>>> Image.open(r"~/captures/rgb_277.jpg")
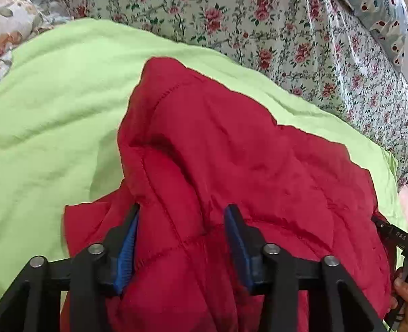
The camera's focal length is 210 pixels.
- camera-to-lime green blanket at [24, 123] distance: 17.8 centimeters
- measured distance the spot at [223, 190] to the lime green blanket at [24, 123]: 24.0 centimeters
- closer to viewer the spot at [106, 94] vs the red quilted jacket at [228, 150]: The red quilted jacket at [228, 150]
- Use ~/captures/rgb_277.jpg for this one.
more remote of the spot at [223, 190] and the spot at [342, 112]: The spot at [342, 112]
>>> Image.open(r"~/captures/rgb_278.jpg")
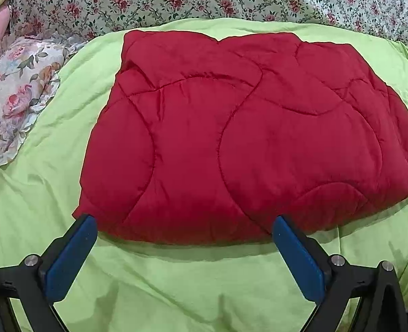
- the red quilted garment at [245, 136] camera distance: 18.5 centimeters
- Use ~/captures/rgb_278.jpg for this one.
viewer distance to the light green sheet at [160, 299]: 19.1 centimeters
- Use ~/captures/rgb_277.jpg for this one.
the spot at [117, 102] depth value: 25.3 centimeters
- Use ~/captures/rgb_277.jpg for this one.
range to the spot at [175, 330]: 7.9 centimeters
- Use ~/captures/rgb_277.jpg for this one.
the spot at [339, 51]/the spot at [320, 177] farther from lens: The spot at [339, 51]
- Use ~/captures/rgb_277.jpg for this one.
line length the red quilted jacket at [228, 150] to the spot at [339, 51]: 49.7 centimeters
